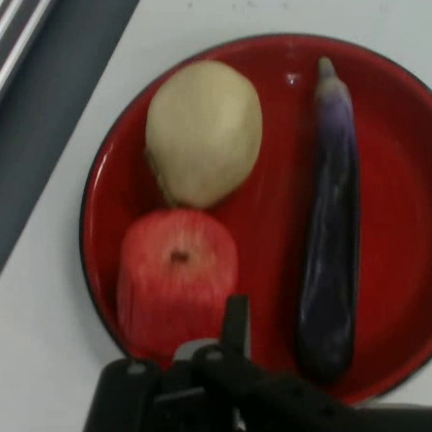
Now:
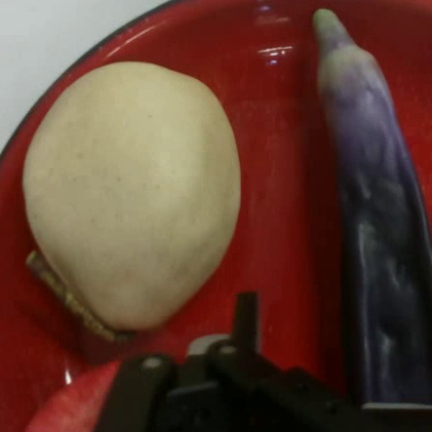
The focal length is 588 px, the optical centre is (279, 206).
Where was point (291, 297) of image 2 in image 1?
[276, 216]
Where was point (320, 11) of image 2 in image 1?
[322, 58]
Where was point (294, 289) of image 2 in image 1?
[279, 211]
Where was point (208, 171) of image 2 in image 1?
[245, 125]
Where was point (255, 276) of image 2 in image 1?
[257, 201]
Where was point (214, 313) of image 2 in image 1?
[230, 217]
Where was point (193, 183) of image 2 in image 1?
[237, 129]
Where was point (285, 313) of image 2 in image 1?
[271, 224]
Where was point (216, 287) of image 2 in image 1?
[234, 203]
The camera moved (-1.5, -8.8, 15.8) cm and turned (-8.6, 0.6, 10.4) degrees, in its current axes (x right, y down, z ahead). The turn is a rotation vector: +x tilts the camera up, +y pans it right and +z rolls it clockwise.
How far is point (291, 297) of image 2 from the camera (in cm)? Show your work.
Match in image 1: (276, 216)
Lens distortion: small
With the camera's turn undone = (276, 216) rotated by (8.6, -0.6, -10.4) degrees = (264, 129)
Disparity in y = 129 - 297 = -168 px
Pixels from centre = 129 - 206 = -77 px
Depth = (focal length * move down - pixels from centre * move ahead) / disparity = (588 * (-8.8) - (-77) * 15.8) / (-168) = (-5174.4 - (-1216.6)) / (-168) = -3957.8 / (-168) = 23.6 cm
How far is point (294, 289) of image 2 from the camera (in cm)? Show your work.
Match in image 1: (279, 211)
Lens distortion: small
With the camera's turn undone = (279, 211) rotated by (8.6, -0.6, -10.4) degrees = (266, 123)
Disparity in y = 123 - 289 = -166 px
Pixels from centre = 123 - 206 = -83 px
Depth = (focal length * move down - pixels from centre * move ahead) / disparity = (588 * (-8.8) - (-83) * 15.8) / (-166) = (-5174.4 - (-1311.4)) / (-166) = -3863 / (-166) = 23.3 cm
